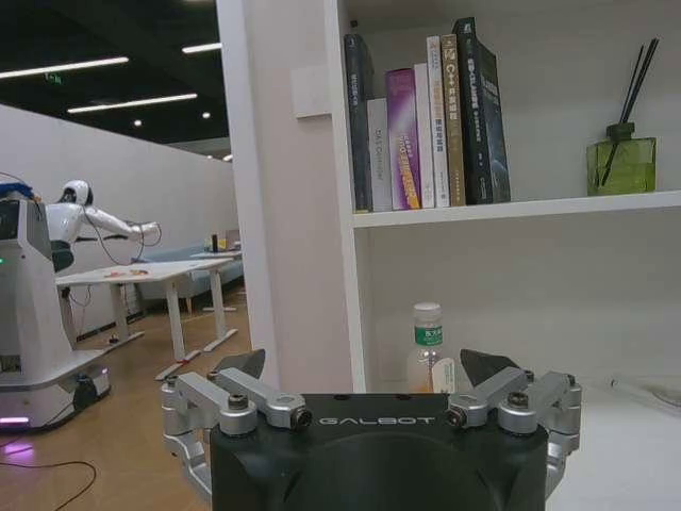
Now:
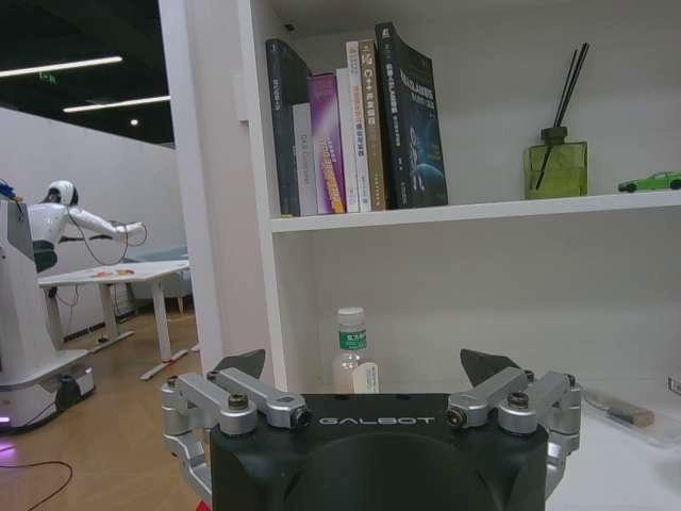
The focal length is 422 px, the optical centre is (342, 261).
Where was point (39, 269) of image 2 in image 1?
[57, 269]
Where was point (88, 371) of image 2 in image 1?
[104, 371]
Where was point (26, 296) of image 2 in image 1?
[44, 296]
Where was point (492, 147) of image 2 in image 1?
[554, 143]
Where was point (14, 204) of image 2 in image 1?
[33, 204]
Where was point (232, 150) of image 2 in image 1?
[289, 147]
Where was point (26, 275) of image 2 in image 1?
[44, 275]
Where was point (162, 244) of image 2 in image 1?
[169, 244]
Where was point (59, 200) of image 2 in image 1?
[74, 200]
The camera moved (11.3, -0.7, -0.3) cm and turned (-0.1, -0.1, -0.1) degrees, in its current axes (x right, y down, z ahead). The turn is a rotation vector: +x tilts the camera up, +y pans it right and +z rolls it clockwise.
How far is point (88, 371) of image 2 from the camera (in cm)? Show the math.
Same point in image 1: (104, 371)
Lens distortion: small
With the camera's turn undone = (104, 371) rotated by (0.1, 0.1, 0.1) degrees = (105, 370)
Parallax in x = 105 − 88 = 17 px
Pixels from centre = 105 − 342 = -237 px
Depth = (focal length × move right − pixels from centre × move ahead) ÷ parallax = (422 × 11.3 − (-237) × (-0.3)) ÷ 17 = (4768.6 − 71.1) ÷ 17 = 4697.5 ÷ 17 = 276.3 cm
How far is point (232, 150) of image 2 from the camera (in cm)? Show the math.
Same point in image 1: (289, 147)
Lens distortion: small
With the camera's turn undone = (289, 147) rotated by (0.1, 0.1, 0.1) degrees = (290, 146)
Parallax in x = 290 − 232 = 58 px
Pixels from centre = 290 − 342 = -52 px
Depth = (focal length × move right − pixels from centre × move ahead) ÷ parallax = (422 × 11.3 − (-52) × (-0.3)) ÷ 58 = (4768.6 − 15.6) ÷ 58 = 4753 ÷ 58 = 81.9 cm
